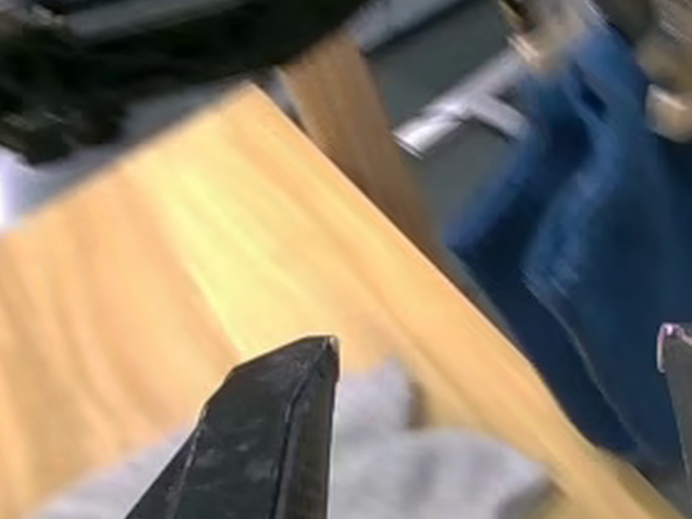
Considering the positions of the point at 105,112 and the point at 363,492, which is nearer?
the point at 105,112

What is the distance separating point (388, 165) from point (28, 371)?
0.233m

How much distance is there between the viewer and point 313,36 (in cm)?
21.2

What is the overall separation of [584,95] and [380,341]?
218 mm

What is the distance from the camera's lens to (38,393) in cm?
49.9

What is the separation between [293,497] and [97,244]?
1.728 ft

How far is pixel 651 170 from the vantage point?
0.240 m

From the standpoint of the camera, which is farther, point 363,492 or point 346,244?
point 346,244

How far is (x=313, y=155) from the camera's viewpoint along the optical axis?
22.18 inches

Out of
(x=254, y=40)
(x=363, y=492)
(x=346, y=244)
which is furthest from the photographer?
(x=346, y=244)

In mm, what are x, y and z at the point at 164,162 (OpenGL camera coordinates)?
(-113, 61, -622)

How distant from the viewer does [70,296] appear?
553mm

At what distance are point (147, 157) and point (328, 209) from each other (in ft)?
0.552

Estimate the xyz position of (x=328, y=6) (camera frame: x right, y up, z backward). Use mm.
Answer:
(-3, 54, -209)

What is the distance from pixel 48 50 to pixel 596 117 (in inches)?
5.09

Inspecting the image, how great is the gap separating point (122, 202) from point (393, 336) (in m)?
0.240

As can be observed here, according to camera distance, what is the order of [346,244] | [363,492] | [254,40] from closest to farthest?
1. [254,40]
2. [363,492]
3. [346,244]

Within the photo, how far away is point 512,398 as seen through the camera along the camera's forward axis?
0.389m

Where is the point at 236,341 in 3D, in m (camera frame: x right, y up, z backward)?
(-0.052, -0.039, -0.475)

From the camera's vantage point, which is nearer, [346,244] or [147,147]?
[346,244]

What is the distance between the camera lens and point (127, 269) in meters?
0.551

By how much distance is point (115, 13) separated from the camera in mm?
201

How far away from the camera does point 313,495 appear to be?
0.272 ft
